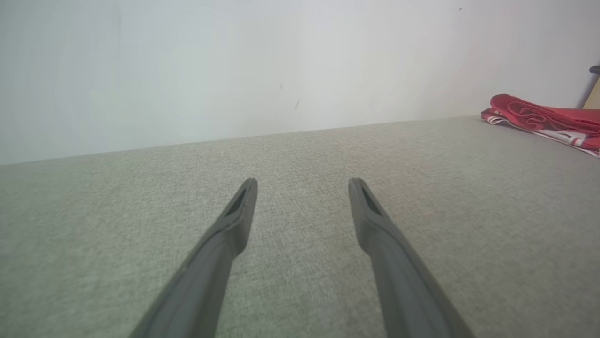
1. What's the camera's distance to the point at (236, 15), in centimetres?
35.3 cm
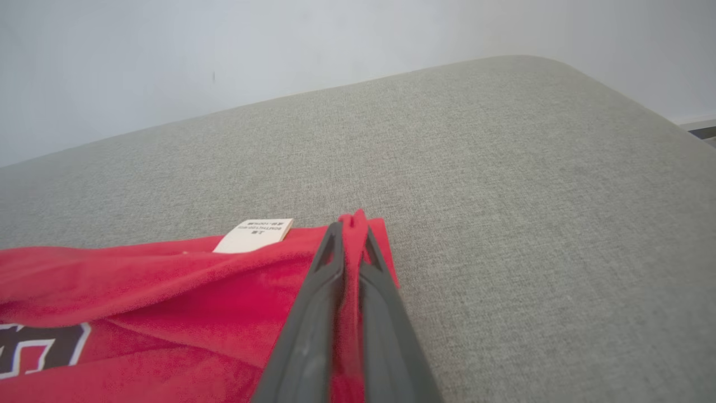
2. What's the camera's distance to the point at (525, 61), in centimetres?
31.2 cm
